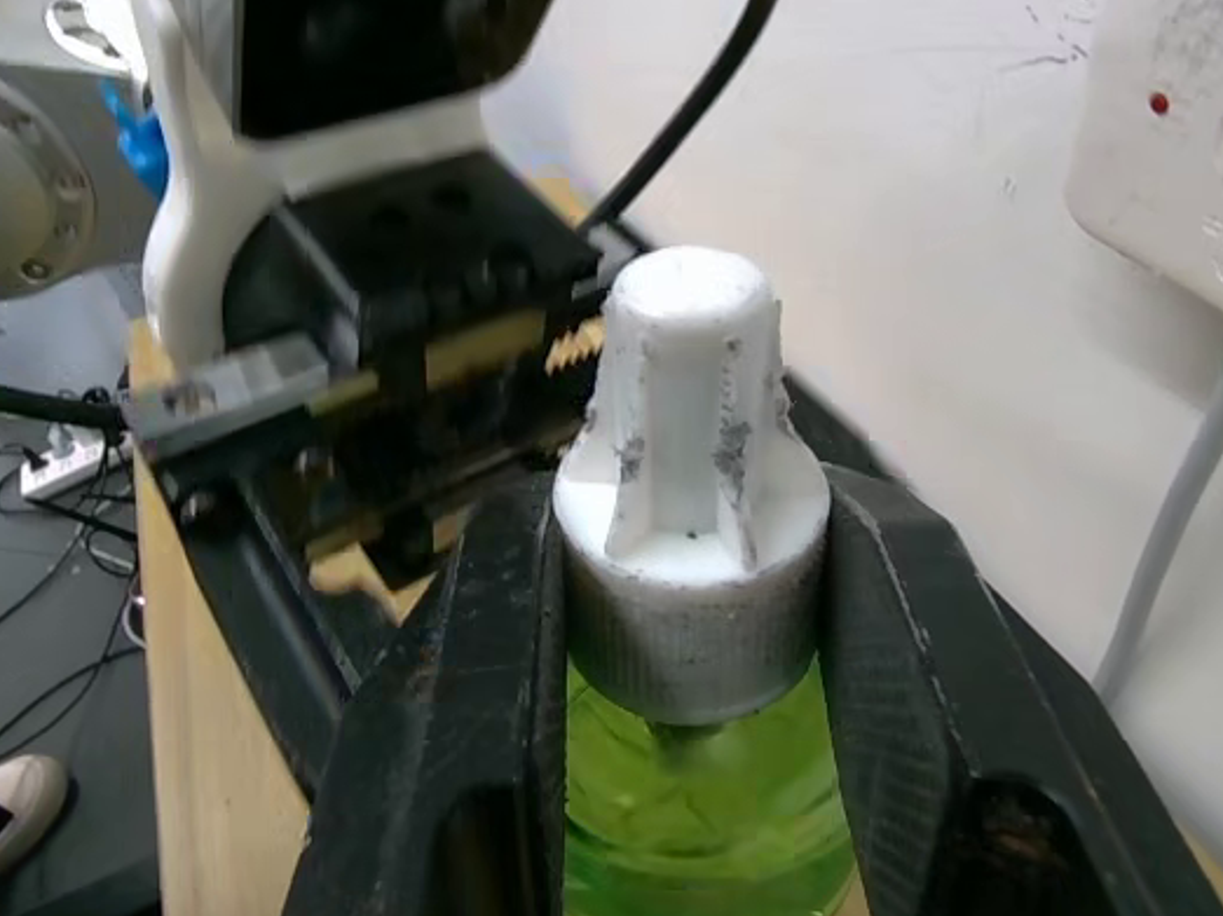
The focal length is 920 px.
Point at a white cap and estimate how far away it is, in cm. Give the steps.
Location: (692, 497)
Opposite edges: (662, 252), (717, 720)
Span in the image = sqrt((717 - 662)**2 + (720 - 252)**2) = 471 px
Real span ~ 4.3 cm
Depth = focal length * real span / span in the image = 920 * 4.3 / 471 = 8.4 cm
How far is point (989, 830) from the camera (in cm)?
6.1
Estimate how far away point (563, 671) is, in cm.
7.3
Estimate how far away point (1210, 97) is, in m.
0.178
